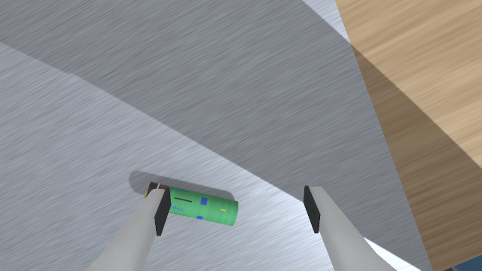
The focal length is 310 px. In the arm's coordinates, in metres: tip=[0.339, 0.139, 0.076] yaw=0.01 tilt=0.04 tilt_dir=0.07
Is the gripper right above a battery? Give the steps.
Battery: at (199, 205)
Where the gripper would land: (232, 132)
Offset right in the image ≈ -0.023 m
Offset up in the image ≈ -0.047 m
Image right, in the arm's axes = (cos(yaw), sin(yaw)) = (cos(0.01), sin(0.01)) = (1.000, 0.010)
Image up, in the arm's axes = (-sin(yaw), cos(yaw)) = (-0.010, 1.000)
Move = offset right · image right + offset up · image up = -0.023 · (1.000, 0.010) + (-0.047) · (-0.010, 1.000) = (-0.023, -0.047) m
Target = tip + move = (0.339, 0.139) + (-0.023, -0.047) = (0.316, 0.092) m
Distance to move = √((-0.023)² + (-0.047)²) = 0.052 m
Lined up (within 0.02 m)? 0.052 ≥ 0.02, so no
